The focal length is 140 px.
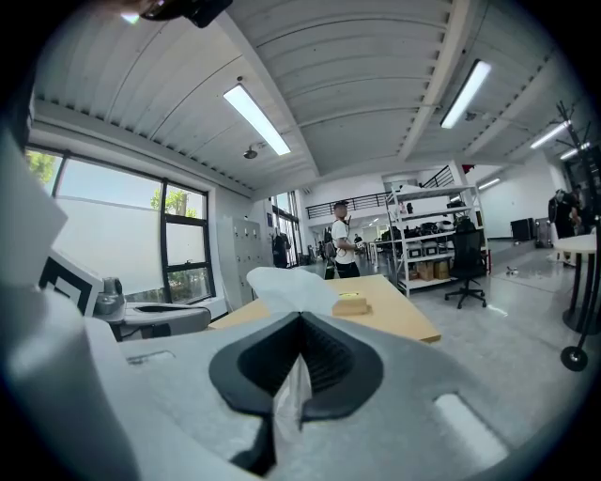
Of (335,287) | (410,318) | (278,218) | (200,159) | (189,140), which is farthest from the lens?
(278,218)

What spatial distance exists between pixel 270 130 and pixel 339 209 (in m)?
1.313

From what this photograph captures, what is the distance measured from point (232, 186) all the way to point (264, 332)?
335.6 cm

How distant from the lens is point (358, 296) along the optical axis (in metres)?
0.609

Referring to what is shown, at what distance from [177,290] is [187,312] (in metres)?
2.683

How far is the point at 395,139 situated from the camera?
2007mm

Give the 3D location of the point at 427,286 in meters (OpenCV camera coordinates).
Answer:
(2.486, 0.854, 2.228)

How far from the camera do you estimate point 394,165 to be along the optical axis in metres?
2.559

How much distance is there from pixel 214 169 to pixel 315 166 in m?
1.957

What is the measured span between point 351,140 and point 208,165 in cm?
261.2

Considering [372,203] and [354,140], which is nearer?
[354,140]

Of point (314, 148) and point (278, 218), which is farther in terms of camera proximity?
point (278, 218)

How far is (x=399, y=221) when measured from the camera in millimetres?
2146

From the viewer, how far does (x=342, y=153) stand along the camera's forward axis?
246.7 centimetres

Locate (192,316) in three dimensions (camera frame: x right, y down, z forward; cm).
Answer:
(-12.7, 8.4, 12.8)

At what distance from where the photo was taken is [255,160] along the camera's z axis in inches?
91.56

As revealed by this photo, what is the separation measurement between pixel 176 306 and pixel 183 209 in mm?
2858

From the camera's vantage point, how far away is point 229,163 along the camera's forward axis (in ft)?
7.419

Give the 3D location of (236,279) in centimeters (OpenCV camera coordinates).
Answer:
(-113.9, 62.1, 226.2)

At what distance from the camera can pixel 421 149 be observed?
7.246 feet

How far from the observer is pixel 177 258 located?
189.5 cm

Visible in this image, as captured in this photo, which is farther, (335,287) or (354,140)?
(354,140)

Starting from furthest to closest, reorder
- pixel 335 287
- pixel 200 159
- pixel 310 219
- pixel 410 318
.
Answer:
pixel 310 219 > pixel 200 159 > pixel 335 287 > pixel 410 318
